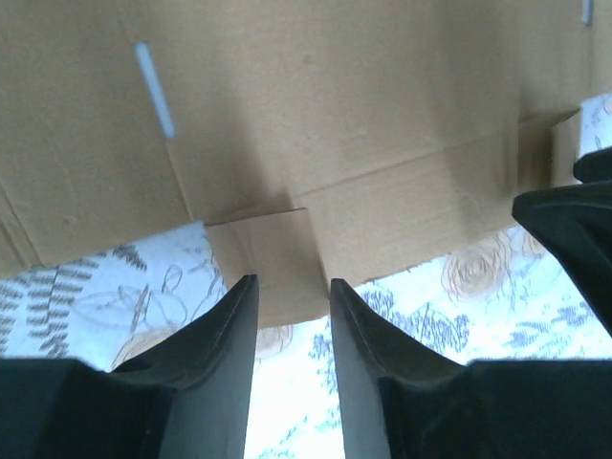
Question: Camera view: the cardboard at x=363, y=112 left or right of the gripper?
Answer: Going by the photo, right.

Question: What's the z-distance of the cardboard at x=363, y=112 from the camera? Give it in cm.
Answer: It's about 15.2 cm away.

